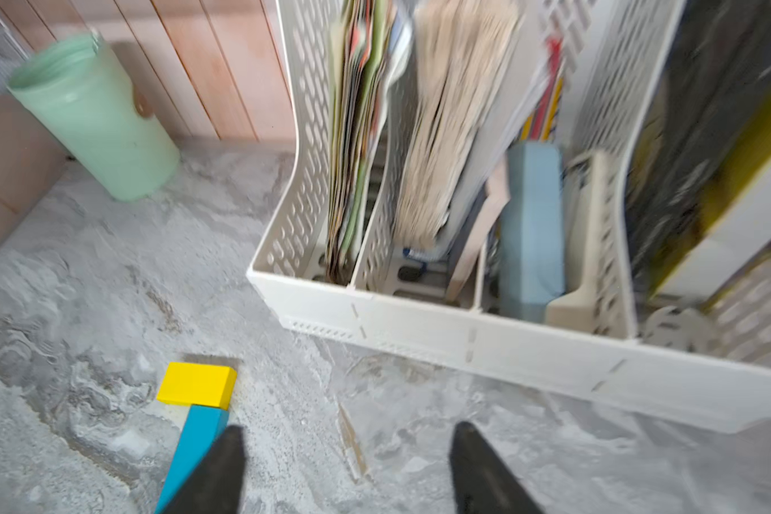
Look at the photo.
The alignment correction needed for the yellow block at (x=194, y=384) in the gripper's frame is 5.4 inches to the left and 6.6 inches down.
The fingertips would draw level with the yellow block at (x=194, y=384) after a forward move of 6.8 inches.
